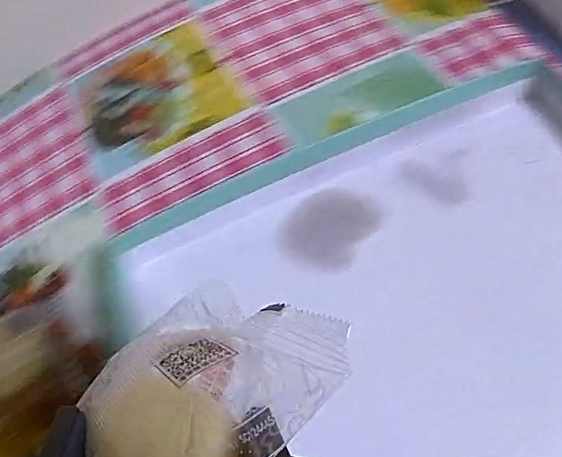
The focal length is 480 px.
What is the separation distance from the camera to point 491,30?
32.0 cm

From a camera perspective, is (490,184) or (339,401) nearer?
(339,401)

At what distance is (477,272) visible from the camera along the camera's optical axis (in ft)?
0.754

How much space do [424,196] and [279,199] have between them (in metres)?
0.081

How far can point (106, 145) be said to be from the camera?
1.060 feet

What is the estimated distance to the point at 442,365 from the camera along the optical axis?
21.0 cm

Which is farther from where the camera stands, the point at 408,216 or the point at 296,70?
the point at 296,70

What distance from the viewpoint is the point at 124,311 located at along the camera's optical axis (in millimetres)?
226

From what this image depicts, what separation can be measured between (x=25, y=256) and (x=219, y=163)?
0.145 meters

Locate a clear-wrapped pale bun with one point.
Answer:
[162,434]

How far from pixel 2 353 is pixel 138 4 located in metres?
0.320

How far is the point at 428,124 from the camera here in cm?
26.8

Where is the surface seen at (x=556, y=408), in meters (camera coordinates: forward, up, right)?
(0.189, -0.076, 0.135)

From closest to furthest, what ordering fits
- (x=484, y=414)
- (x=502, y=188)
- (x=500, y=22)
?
(x=484, y=414), (x=502, y=188), (x=500, y=22)

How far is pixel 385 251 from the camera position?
0.245m

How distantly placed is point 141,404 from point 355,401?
0.129 meters

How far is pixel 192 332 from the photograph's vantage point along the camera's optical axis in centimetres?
12.2

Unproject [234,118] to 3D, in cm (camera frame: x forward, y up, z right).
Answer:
(31.4, 7.3, -2.9)

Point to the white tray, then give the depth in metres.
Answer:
(463,304), 0.223 metres
